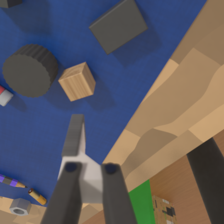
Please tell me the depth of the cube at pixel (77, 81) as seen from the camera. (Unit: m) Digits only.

0.161

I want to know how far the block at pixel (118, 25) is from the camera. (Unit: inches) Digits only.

5.5

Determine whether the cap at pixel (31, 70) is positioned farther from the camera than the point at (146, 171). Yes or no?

no

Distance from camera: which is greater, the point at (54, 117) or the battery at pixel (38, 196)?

battery at pixel (38, 196)

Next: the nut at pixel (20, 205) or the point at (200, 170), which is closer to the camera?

nut at pixel (20, 205)

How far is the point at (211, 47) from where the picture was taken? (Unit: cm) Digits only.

16.5

